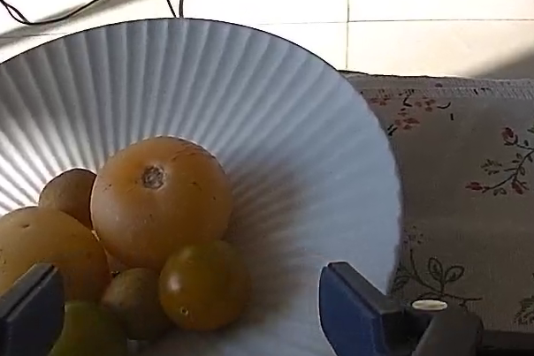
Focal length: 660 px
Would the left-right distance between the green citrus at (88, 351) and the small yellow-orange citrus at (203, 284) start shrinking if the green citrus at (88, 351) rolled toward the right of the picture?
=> yes
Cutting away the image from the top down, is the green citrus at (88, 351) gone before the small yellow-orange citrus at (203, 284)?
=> no
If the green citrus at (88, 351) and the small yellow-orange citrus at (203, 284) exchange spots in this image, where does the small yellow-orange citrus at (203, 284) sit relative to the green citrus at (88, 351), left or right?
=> left
